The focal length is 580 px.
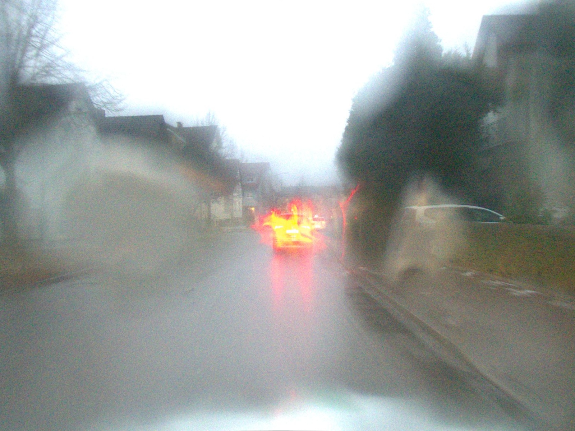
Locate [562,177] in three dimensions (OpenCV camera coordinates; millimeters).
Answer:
(8217, -1088, 17477)

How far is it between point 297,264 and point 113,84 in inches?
425

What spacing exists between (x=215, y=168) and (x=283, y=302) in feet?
142

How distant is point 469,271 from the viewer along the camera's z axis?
13.4m

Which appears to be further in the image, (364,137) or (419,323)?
(364,137)

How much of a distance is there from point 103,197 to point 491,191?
28.1 metres

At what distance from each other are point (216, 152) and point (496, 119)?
3077cm

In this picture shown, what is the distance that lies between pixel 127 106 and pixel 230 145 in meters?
34.2

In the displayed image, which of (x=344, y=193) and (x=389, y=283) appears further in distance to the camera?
(x=344, y=193)

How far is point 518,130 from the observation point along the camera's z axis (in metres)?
26.3

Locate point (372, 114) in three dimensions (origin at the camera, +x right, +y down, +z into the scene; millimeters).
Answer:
(3275, -3686, 22270)

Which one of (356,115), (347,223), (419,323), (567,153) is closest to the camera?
(419,323)

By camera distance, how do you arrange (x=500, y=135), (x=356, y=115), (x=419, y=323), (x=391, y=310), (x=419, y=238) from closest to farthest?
(x=419, y=323)
(x=391, y=310)
(x=419, y=238)
(x=356, y=115)
(x=500, y=135)

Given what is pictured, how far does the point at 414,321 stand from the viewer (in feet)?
27.1

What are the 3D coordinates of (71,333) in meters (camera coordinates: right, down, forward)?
(-2.76, 1.43, 7.36)

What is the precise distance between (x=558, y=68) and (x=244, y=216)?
162 feet

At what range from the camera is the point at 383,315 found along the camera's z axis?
8.75m

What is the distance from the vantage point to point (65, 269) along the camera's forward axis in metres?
15.7

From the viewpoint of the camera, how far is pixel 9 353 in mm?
6435

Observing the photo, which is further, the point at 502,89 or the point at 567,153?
the point at 502,89

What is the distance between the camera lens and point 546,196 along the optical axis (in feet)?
45.2

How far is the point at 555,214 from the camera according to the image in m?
13.7

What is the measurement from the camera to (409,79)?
21435 mm
